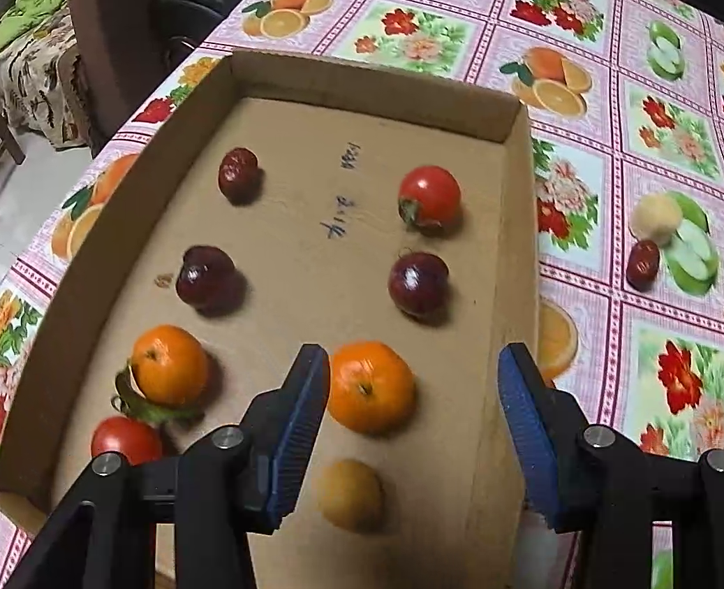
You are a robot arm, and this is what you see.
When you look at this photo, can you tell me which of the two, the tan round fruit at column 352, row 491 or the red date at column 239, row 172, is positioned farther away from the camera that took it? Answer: the red date
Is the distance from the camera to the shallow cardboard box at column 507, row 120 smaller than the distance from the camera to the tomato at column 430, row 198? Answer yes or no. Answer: no
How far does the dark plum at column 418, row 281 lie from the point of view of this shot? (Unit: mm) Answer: 187 mm
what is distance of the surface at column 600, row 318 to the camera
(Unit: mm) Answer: 207 mm
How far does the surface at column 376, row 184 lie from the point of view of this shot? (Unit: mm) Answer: 240 mm
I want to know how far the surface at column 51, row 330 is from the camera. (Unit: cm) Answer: 16.3 cm
